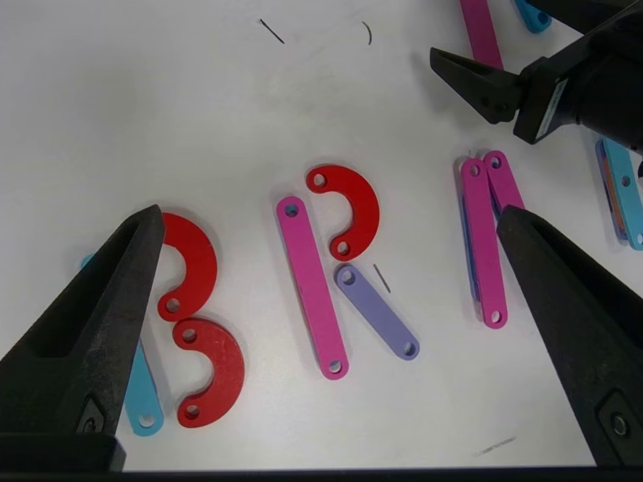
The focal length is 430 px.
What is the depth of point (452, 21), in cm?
33.0
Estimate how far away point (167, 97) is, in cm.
28.4
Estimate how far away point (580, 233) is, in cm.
35.9
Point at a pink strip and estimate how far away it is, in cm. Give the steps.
Pixel: (303, 255)
Edges: (287, 197), (338, 378)
Span in the image = sqrt((338 - 287)**2 + (378 - 197)**2) = 188 px
Physical span ~ 13.1 cm
Depth = focal length * physical span / span in the image = 430 * 13.1 / 188 = 30.0 cm
